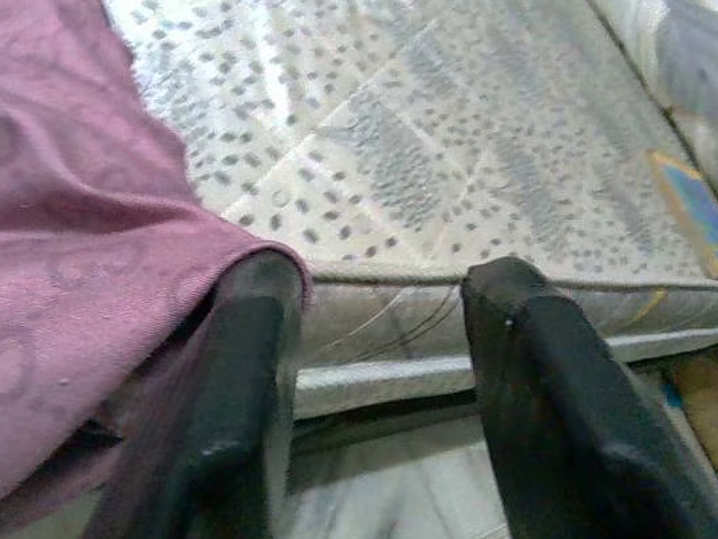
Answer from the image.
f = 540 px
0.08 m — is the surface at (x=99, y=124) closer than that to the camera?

no

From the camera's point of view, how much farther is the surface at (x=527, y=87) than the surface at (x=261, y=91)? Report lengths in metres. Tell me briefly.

Approximately 0.242 m.

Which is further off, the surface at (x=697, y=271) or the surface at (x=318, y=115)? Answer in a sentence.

That would be the surface at (x=697, y=271).

